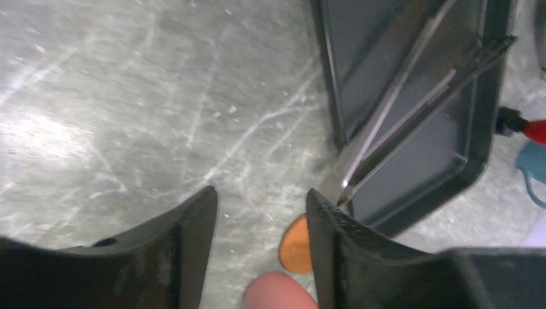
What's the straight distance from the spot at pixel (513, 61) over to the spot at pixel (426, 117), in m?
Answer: About 0.215 meters apart.
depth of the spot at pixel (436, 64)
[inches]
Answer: It's 12.2 inches away.
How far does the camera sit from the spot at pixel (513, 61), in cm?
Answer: About 36.9 centimeters from the camera.
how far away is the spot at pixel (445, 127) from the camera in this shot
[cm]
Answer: About 35.9 centimeters.
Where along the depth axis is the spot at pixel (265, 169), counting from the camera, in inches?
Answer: I'd say 10.4 inches.
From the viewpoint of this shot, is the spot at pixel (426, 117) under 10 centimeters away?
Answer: no
